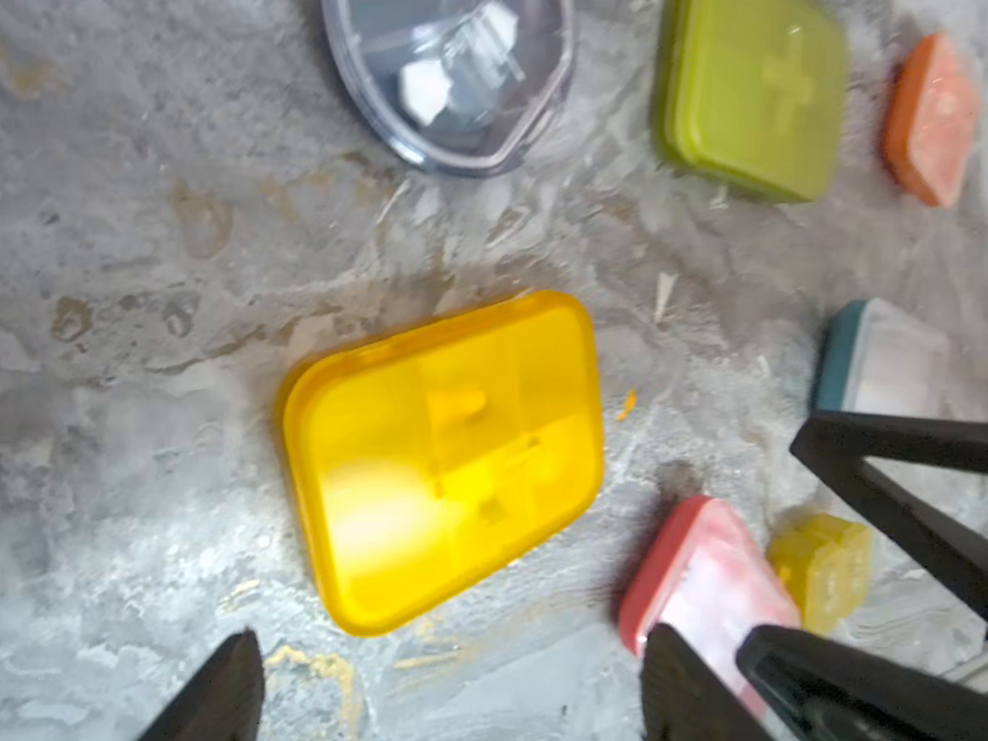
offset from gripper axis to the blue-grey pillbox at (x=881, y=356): 0.215 m to the right, then 0.053 m down
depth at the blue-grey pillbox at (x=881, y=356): 0.285 m
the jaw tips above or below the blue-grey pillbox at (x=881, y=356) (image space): below
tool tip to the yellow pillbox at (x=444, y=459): 0.058 m
